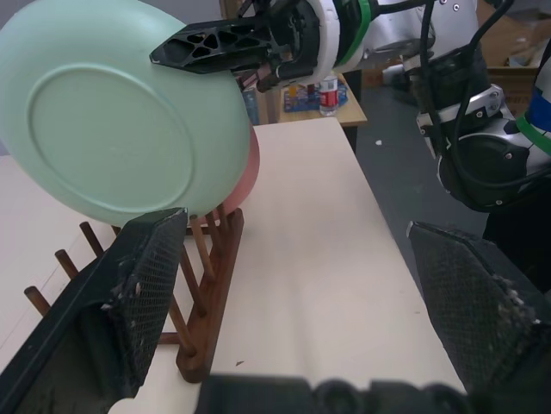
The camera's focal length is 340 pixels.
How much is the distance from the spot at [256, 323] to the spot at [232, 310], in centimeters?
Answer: Estimated: 2.8 centimeters.
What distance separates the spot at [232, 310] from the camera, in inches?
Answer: 12.2 inches, roughly.
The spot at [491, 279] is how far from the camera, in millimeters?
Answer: 67 millimeters, roughly.
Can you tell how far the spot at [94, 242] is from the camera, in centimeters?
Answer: That's 25.3 centimeters.
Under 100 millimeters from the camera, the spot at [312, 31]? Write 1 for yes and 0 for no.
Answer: 0
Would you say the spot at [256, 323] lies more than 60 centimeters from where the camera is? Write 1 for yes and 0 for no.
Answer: 0
